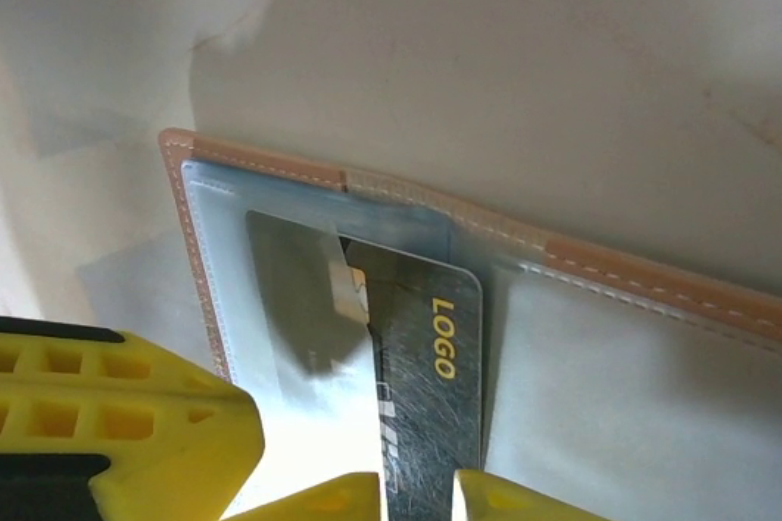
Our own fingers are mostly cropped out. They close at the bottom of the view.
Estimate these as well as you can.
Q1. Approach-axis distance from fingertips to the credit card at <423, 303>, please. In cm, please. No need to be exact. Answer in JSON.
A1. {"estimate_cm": 3}

